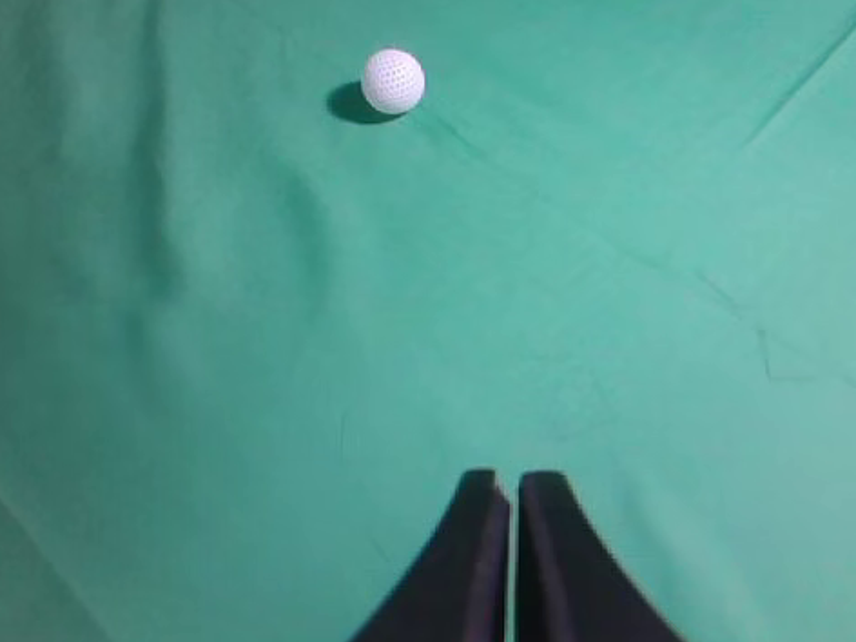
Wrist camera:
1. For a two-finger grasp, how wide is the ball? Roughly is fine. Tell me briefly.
Somewhere near 0.04 metres.
